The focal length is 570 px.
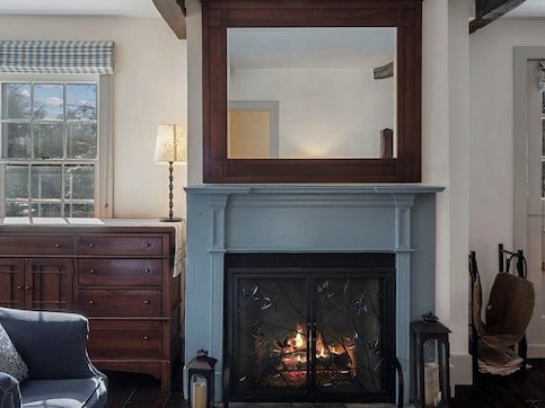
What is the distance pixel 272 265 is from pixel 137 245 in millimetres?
844

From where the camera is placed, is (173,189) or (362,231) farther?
(173,189)

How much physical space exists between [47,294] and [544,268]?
11.4 ft

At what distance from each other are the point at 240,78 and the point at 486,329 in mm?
2359

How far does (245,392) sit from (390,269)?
1119 mm

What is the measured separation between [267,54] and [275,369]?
1.86 m

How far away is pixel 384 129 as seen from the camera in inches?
134

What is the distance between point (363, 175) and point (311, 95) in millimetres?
562

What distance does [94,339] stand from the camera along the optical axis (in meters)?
3.48

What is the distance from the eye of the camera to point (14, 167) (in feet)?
13.4

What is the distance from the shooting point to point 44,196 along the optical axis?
407cm

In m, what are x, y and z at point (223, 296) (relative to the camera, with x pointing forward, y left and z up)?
(3.33, 0.28, -0.55)

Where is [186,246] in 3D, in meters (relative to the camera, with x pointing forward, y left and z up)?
(3.38, 0.51, -0.25)

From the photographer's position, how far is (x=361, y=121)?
3.39m

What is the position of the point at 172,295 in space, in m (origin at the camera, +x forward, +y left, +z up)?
(3.62, 0.64, -0.59)

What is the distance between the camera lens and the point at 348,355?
3.38 meters

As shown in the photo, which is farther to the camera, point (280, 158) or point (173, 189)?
point (173, 189)

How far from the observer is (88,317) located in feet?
11.5

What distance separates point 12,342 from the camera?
2.28 meters

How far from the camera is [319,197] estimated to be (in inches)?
131
